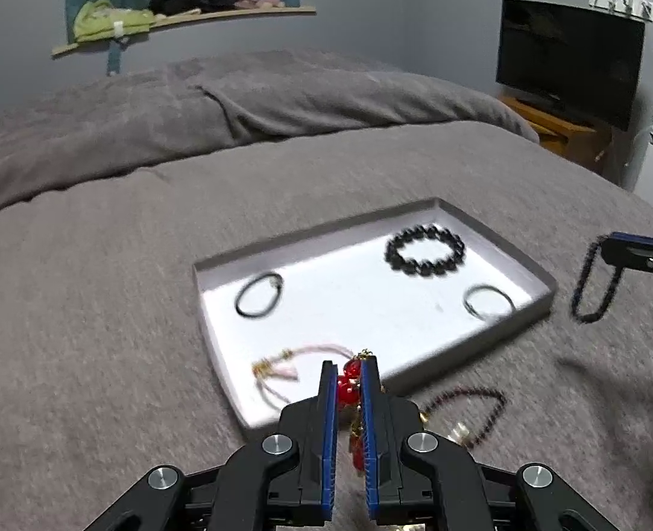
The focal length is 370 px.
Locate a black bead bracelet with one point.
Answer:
[425,250]

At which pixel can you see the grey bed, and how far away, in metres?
(50, 335), 0.307 metres

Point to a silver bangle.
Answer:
[487,302]

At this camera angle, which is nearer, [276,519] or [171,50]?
[276,519]

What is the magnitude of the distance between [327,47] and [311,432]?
253.4 cm

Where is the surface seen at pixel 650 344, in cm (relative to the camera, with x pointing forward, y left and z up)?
(25.6, -31.7, -7.5)

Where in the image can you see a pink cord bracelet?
[291, 365]

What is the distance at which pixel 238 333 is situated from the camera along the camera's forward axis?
30.8 cm

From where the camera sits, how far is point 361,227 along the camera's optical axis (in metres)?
0.403

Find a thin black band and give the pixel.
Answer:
(259, 294)

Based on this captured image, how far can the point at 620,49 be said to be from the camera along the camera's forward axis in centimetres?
84.6

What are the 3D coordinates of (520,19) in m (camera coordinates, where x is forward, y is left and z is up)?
(1.217, -0.832, 1.111)

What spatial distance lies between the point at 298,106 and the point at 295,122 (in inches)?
1.53

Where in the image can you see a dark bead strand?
(472, 413)

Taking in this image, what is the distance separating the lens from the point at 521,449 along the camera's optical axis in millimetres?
201

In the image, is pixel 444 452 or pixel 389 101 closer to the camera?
pixel 444 452

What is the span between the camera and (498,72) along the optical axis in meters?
1.464

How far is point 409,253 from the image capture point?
1.292 feet

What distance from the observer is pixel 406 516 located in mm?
59

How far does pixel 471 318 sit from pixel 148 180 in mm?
578

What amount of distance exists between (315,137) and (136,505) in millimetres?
742

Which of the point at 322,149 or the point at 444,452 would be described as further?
the point at 322,149

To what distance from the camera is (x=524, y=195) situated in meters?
0.508
